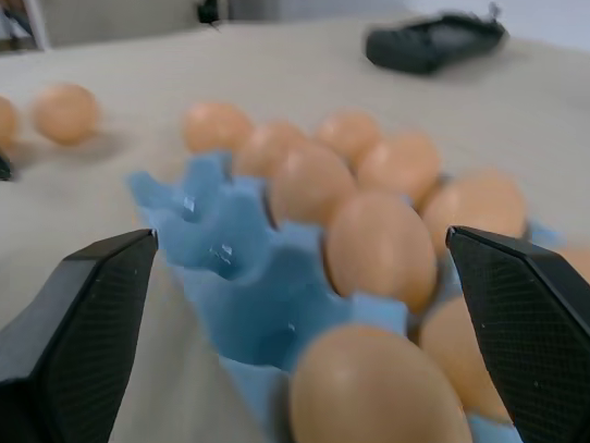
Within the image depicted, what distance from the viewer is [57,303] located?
64 mm

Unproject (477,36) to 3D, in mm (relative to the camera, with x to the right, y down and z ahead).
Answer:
(233, -238, 549)

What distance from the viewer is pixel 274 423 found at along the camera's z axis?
116 mm

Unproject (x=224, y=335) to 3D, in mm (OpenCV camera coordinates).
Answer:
(-24, 40, 149)

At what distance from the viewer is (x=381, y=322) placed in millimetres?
145

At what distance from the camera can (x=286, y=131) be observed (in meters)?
0.235

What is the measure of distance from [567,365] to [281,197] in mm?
147

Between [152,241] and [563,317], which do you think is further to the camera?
[152,241]

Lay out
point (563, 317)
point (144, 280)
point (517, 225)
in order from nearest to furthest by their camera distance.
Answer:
point (563, 317) → point (144, 280) → point (517, 225)

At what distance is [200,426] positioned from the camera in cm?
14.4

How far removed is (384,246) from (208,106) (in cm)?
18.0

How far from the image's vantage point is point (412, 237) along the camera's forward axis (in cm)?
16.6

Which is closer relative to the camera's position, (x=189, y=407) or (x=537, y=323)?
(x=537, y=323)

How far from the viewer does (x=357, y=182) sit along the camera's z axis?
0.226 m

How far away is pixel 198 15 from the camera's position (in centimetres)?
97.5

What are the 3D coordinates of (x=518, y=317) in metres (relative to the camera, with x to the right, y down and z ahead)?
(0.039, 0.017, 0.076)

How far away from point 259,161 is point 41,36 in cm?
90.1

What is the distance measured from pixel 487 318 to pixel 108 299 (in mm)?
73

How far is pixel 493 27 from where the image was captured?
0.567 meters

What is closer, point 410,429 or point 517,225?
point 410,429

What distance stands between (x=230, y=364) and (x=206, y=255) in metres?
0.078

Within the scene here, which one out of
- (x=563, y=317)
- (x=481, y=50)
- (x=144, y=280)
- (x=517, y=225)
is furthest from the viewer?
(x=481, y=50)

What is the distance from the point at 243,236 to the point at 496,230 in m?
0.113
